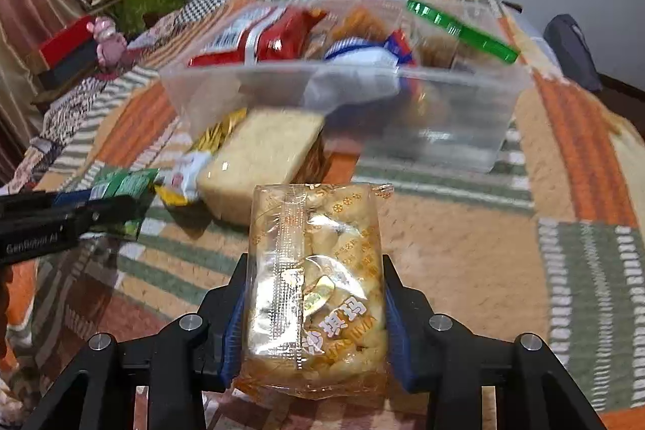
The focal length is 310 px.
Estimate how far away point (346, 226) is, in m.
0.10
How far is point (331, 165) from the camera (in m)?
0.21
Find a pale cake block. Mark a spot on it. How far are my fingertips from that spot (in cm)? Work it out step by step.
Where the fingertips would meet: pixel (315, 274), depth: about 12.9 cm
Pale cake block: pixel (264, 159), depth: about 17.7 cm
Ahead = object depth - fingertip depth = 17.7 - 12.9 = 4.8 cm
Right of the fingertips: about -2.9 cm
Down from the fingertips: about -5.3 cm
Straight-line distance = sqrt(ahead^2 + right^2 + down^2) = sqrt(4.8^2 + (-2.9)^2 + (-5.3)^2) = 7.7 cm
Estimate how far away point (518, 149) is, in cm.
19.7
